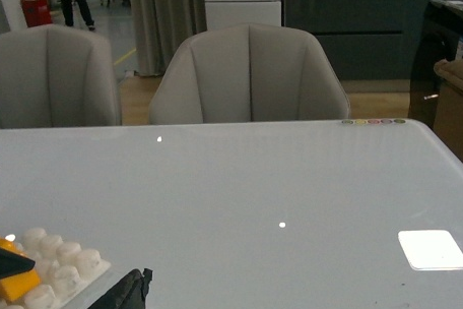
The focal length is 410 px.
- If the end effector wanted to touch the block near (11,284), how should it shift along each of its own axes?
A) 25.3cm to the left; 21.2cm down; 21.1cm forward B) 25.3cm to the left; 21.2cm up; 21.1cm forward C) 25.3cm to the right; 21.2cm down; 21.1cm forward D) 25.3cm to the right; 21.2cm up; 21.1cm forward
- A
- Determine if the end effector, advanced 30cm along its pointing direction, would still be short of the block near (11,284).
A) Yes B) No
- B
